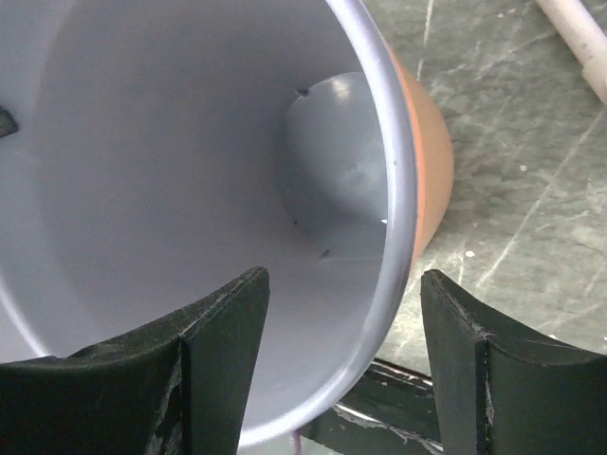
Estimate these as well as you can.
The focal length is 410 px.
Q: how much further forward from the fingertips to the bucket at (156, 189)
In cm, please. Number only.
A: 12.3
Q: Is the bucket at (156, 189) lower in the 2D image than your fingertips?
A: no
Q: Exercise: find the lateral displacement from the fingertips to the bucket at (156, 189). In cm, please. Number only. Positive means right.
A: -13.8
